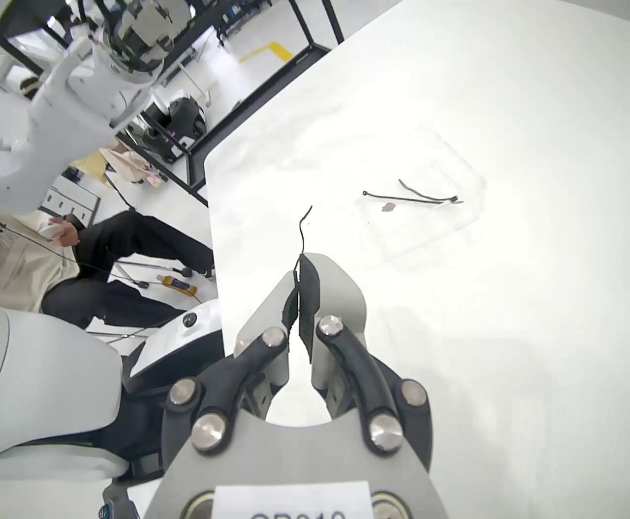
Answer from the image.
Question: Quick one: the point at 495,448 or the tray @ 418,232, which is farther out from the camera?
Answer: The tray @ 418,232

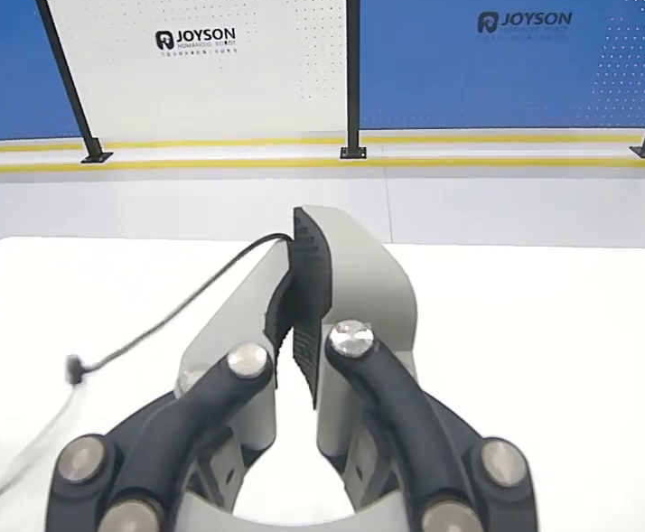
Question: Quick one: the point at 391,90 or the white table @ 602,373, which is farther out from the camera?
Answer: The point at 391,90

